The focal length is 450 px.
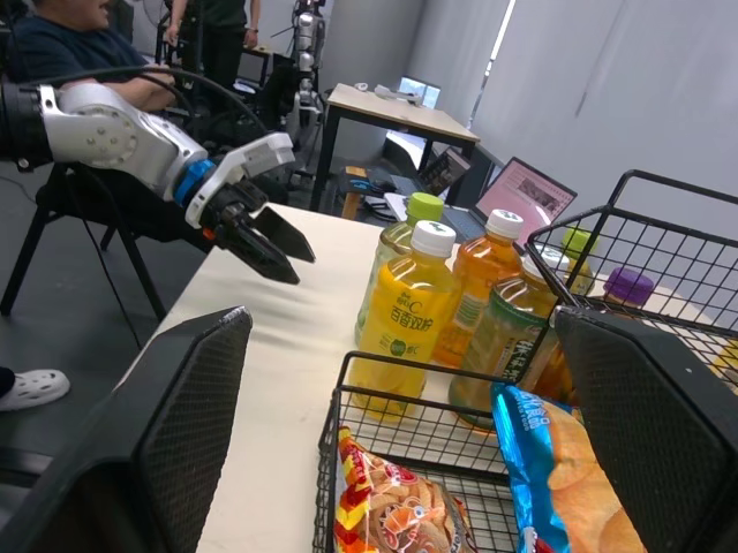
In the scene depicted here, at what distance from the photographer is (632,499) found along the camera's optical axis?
7.6 centimetres

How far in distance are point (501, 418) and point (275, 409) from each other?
17.1 cm

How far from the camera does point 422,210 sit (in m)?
0.386

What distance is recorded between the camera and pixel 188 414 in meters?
0.068

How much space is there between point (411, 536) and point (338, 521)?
0.037 meters

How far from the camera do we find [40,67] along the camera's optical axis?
0.993 meters

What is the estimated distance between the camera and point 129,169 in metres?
0.416

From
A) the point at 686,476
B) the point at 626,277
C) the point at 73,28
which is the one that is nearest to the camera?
the point at 686,476

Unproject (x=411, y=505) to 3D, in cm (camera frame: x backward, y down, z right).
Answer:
(-23.1, 11.6, 1.9)

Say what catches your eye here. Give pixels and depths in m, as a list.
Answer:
- person [68,45]: 1.037 m

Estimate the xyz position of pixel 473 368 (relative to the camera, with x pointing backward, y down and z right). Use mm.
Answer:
(-374, 74, 82)

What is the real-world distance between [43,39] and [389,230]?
1.070 m

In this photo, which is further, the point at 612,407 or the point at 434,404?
the point at 434,404

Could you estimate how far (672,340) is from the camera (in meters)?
0.076

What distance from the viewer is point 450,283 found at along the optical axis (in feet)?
1.108

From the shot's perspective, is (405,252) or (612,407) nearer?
(612,407)

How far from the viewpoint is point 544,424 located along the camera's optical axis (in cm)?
27.0

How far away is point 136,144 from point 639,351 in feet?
1.440
